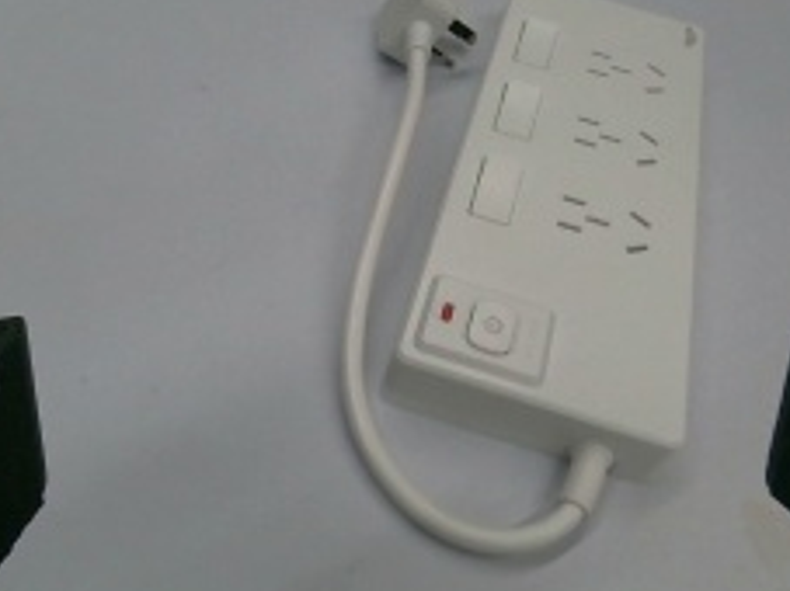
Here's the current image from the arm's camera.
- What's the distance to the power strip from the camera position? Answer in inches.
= 8.7
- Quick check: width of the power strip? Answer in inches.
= 3.3
